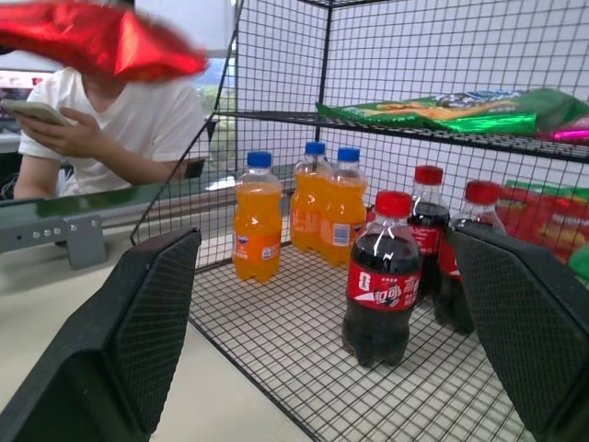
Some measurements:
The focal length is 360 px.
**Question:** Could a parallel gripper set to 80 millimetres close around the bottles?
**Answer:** Yep.

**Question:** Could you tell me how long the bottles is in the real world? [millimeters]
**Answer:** 158 millimetres.

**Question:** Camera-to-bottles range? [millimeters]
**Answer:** 323 millimetres.

